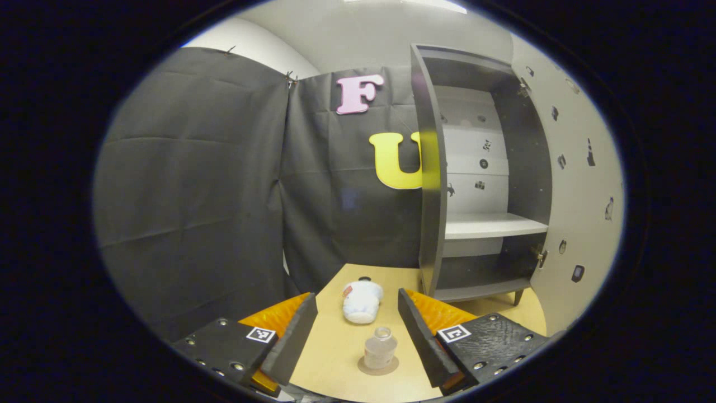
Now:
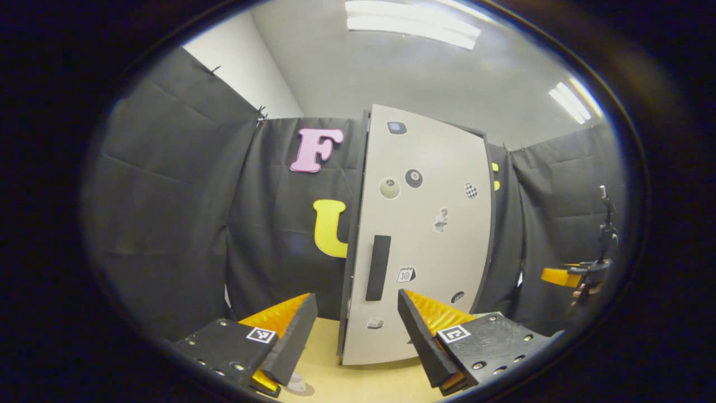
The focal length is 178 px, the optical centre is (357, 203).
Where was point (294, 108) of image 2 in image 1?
[315, 72]
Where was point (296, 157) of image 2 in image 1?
[340, 102]
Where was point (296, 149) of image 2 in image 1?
[339, 95]
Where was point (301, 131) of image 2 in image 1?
[339, 81]
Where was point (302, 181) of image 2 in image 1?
[352, 122]
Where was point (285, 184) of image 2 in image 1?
[335, 128]
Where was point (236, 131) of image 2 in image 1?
[269, 91]
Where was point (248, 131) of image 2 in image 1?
[282, 92]
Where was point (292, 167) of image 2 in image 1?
[339, 111]
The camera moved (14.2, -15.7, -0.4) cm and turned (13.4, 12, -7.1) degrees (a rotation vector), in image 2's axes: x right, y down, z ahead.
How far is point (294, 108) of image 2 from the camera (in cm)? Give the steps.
In image 1: (315, 72)
Lens distortion: too large to triangulate
Depth ~ 215.4 cm
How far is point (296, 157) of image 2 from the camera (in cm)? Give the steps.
In image 1: (340, 102)
Lens distortion: too large to triangulate
Depth ~ 100.8 cm
